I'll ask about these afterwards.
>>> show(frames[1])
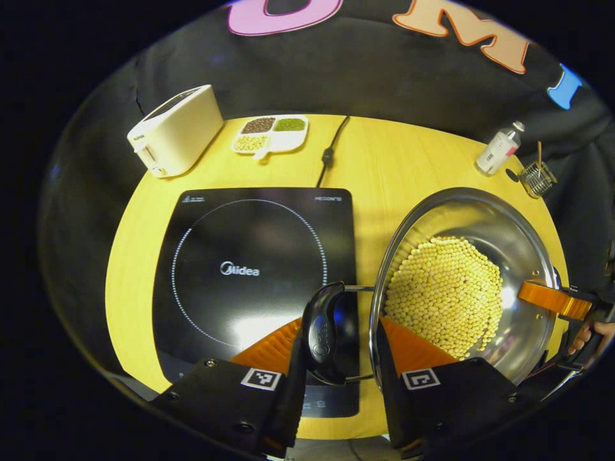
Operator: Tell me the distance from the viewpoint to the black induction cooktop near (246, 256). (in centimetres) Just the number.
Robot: 22.5
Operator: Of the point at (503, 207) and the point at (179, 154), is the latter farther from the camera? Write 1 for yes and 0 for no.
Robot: 1
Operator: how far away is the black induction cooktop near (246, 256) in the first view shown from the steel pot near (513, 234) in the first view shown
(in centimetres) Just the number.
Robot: 32.5
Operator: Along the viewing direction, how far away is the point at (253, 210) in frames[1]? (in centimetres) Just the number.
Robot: 25.4
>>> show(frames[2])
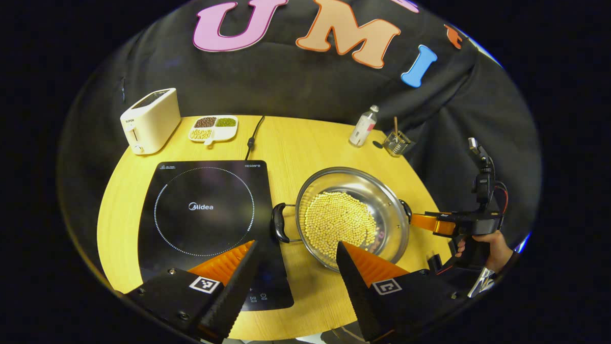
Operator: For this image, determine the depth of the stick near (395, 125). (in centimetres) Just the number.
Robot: 58.8
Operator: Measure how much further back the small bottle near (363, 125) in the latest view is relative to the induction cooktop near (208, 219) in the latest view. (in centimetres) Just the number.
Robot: 29.5
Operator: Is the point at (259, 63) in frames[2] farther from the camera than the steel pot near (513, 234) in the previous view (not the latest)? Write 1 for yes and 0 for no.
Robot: 1
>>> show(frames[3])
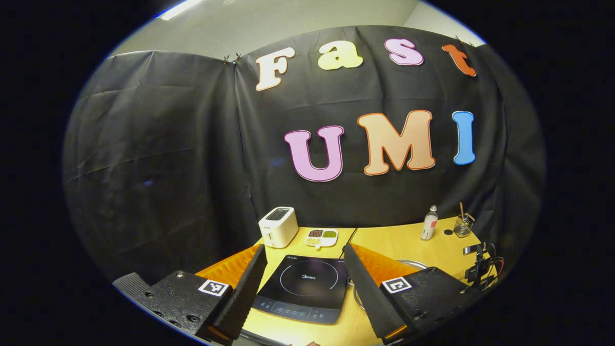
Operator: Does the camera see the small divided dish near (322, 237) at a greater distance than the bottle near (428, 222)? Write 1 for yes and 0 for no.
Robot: 1
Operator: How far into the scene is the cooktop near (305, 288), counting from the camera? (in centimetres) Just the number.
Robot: 38.9
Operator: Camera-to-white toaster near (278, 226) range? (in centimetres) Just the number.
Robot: 66.3
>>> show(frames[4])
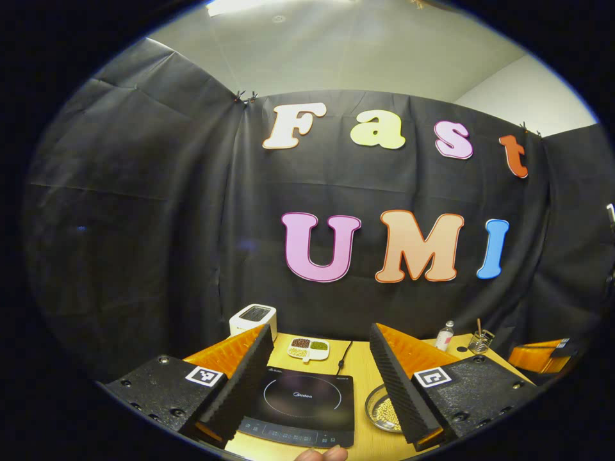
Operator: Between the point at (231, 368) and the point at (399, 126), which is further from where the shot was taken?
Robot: point at (399, 126)
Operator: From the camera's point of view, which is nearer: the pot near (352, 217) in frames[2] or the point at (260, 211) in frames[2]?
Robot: point at (260, 211) in frames[2]
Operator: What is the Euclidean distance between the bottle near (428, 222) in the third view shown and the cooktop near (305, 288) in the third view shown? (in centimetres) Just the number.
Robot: 56.2
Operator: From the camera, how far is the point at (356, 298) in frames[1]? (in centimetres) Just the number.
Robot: 19.6
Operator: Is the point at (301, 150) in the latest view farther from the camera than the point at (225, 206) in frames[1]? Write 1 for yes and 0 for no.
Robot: 1
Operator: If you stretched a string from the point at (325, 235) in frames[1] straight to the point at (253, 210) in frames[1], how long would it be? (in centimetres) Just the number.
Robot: 9.9
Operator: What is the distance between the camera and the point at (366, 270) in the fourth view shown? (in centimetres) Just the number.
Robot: 71.1
